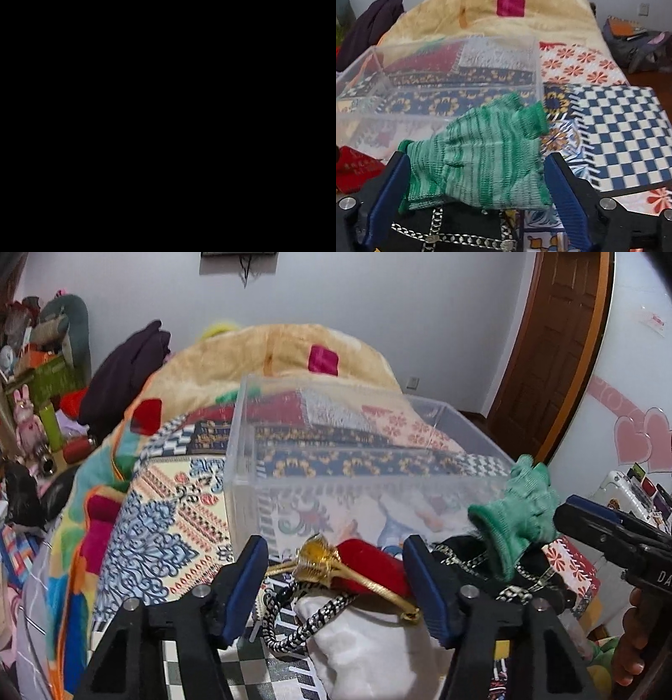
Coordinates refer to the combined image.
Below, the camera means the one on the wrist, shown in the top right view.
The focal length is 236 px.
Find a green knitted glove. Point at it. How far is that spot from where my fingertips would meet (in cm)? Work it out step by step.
Where the fingertips would meet: pixel (477, 163), depth ≈ 12.9 cm
Green knitted glove: pixel (478, 159), depth ≈ 13.8 cm
Forward = object depth - fingertip depth = 13.8 - 12.9 = 0.9 cm
Right of the fingertips ≈ 0.0 cm
Down from the fingertips ≈ -0.1 cm
Distance = √(forward² + right² + down²) = √(0.9² + 0.0² + (-0.1)²) = 0.9 cm
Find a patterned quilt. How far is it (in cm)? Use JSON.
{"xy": [615, 123], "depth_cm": 24.4}
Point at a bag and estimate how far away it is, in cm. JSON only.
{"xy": [638, 40], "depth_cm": 104.8}
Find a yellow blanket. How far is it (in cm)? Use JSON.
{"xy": [502, 5], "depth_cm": 66.4}
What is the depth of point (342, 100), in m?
0.28
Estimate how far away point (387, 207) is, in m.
0.08
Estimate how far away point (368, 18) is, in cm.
86.5
